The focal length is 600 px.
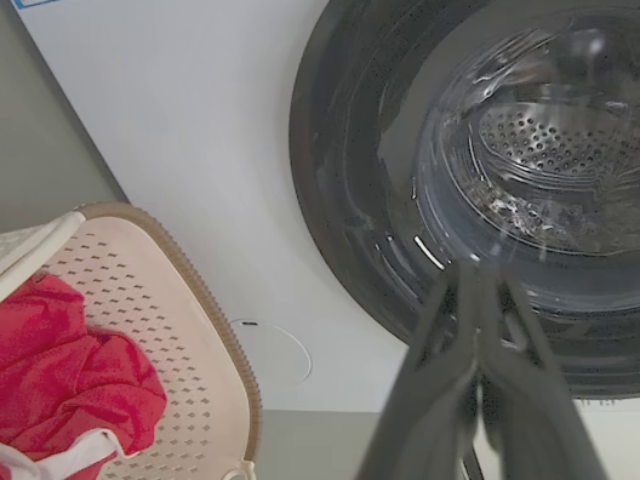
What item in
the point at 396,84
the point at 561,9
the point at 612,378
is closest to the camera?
the point at 561,9

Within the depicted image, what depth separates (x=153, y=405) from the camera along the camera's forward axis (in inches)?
23.13

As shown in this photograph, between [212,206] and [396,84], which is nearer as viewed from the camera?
[396,84]

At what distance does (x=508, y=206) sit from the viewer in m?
0.551

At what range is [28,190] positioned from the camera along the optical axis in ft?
2.001

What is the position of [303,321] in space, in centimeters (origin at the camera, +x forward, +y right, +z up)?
(69.7, -1.6, -9.0)

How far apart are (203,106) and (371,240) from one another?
7.54 inches

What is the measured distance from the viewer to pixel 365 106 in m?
0.479

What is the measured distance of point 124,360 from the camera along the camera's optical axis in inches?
23.17

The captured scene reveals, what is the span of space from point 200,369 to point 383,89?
1.062 ft

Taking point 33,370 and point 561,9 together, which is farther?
point 33,370

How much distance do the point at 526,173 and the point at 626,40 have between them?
16.1 centimetres

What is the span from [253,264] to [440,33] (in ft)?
1.115

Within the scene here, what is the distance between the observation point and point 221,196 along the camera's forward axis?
2.055ft

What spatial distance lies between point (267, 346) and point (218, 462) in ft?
0.544

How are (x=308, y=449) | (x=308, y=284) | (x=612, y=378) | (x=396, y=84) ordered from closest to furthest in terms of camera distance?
(x=396, y=84) → (x=612, y=378) → (x=308, y=284) → (x=308, y=449)

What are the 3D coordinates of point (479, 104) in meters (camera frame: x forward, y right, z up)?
(0.485, 0.131, 0.115)

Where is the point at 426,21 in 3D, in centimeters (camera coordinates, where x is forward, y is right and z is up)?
(41.6, 7.3, 15.8)

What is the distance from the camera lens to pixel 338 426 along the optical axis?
1058 mm

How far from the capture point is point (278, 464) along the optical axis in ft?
2.982

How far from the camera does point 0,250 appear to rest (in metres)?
0.467

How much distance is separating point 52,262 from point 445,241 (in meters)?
0.334

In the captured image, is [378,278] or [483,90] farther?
[378,278]
